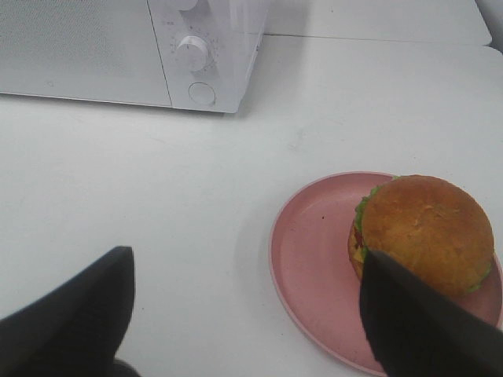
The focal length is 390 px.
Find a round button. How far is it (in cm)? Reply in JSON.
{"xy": [201, 93], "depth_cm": 51.4}
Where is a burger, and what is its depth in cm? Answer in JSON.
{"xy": [418, 219], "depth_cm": 31.0}
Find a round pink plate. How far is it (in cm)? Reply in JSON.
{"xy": [317, 282], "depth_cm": 37.5}
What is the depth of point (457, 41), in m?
0.656
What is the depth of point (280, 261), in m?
0.394
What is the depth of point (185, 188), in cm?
46.6
